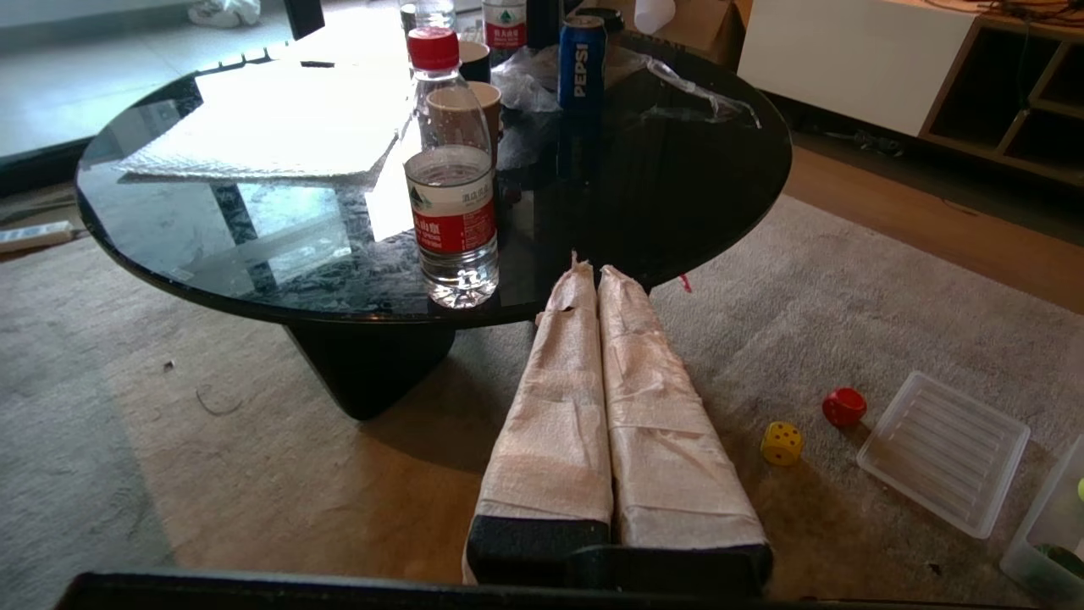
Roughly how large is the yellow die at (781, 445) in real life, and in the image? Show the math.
Physical size: about 6.9 cm
Edges: (777, 465), (786, 422)
Apparent size = sqrt((786 - 777)^2 + (465 - 422)^2) = 44 px
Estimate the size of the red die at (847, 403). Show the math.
Physical size: about 6.9 cm
Edges: (829, 422), (859, 393)
Apparent size = sqrt((859 - 829)^2 + (422 - 393)^2) = 42 px
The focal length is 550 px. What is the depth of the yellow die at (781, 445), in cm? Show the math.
Depth = focal length * physical size / apparent size = 550 * 6.9 / 44 = 86.2 cm
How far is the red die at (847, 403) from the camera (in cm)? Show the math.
Depth = focal length * physical size / apparent size = 550 * 6.9 / 42 = 90.4 cm
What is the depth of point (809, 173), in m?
1.642
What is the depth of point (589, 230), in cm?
58.0
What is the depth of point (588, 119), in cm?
79.3
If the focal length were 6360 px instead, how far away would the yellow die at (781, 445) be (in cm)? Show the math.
Depth = focal length * physical size / apparent size = 6360 * 6.9 / 44 = 997.4 cm
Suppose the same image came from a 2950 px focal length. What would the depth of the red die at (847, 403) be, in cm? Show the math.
Depth = focal length * physical size / apparent size = 2950 * 6.9 / 42 = 484.6 cm
